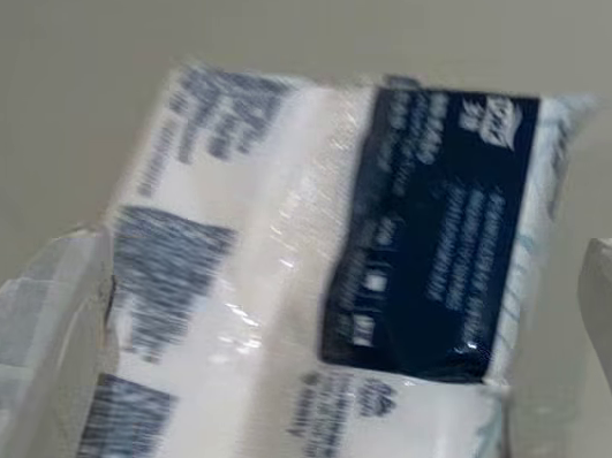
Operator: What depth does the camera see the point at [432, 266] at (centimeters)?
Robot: Its depth is about 15.6 cm.
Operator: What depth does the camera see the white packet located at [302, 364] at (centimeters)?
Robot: Its depth is about 15.9 cm.
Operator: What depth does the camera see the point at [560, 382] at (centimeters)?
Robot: Its depth is about 18.2 cm.
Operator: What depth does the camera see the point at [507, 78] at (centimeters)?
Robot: Its depth is about 23.5 cm.
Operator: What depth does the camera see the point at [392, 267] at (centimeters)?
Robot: Its depth is about 15.6 cm.
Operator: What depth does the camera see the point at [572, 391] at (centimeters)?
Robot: Its depth is about 18.1 cm.
